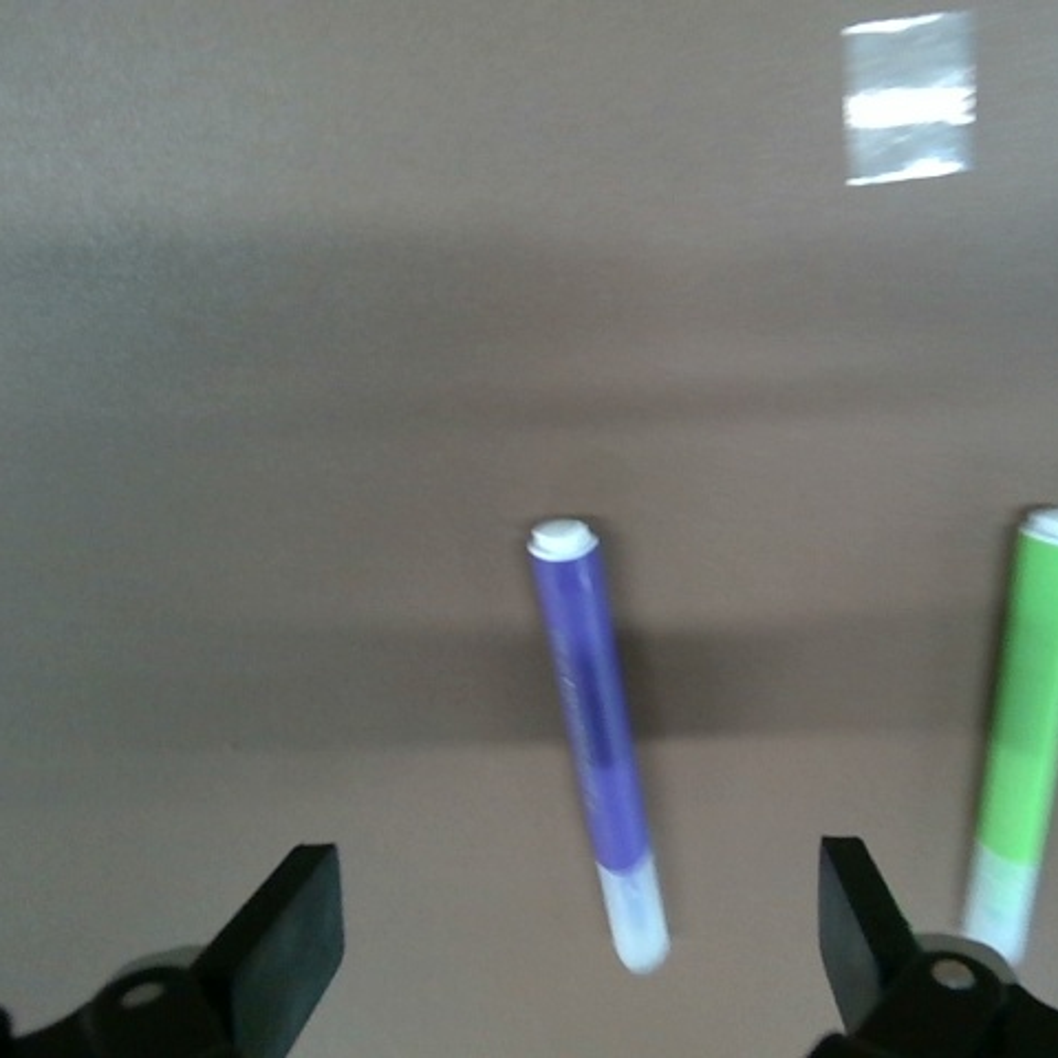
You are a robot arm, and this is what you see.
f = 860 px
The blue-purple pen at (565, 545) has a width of 15 mm.
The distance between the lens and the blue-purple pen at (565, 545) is 202 mm.
